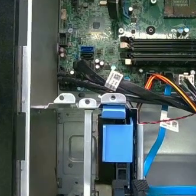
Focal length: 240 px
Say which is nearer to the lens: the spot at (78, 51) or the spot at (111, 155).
The spot at (111, 155)
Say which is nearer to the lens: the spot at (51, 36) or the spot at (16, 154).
The spot at (16, 154)
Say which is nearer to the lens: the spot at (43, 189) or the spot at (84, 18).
The spot at (43, 189)
